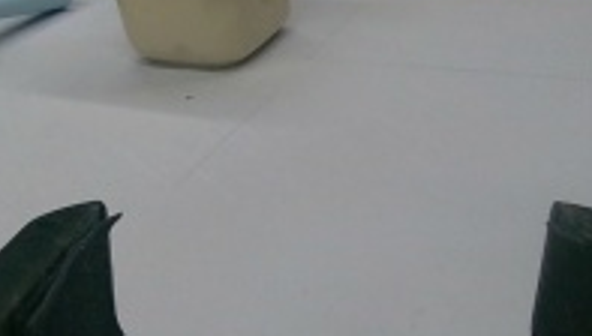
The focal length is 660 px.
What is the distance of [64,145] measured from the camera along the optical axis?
1.013 ft

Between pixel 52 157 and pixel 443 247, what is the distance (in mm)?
184

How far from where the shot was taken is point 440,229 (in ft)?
0.75

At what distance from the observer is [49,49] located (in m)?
0.43

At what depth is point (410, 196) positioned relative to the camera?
24.7 cm

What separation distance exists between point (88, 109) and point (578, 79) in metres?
0.24

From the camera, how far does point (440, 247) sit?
0.22 meters

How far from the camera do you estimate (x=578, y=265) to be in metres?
0.09

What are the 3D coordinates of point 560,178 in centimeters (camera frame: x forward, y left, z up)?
(24.9, -9.9, -0.4)

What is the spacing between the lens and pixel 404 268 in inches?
8.41

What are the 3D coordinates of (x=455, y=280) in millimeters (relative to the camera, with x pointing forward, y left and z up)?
(206, -50, -36)

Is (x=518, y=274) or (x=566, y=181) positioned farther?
(x=566, y=181)

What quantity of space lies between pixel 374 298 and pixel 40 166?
0.567 feet

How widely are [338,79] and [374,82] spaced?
0.02m

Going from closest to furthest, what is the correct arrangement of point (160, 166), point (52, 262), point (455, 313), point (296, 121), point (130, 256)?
point (52, 262) → point (455, 313) → point (130, 256) → point (160, 166) → point (296, 121)

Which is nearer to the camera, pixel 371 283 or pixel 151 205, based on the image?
pixel 371 283

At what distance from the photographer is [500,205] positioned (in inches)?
9.36

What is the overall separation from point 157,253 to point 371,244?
76 millimetres

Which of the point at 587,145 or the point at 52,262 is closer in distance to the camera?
the point at 52,262

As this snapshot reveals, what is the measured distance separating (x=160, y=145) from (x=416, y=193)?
120 millimetres

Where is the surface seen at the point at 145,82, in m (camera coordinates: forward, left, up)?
(0.364, 0.083, 0.047)

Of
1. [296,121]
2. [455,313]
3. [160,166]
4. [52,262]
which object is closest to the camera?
[52,262]

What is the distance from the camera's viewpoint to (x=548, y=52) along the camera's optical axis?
34.4 centimetres
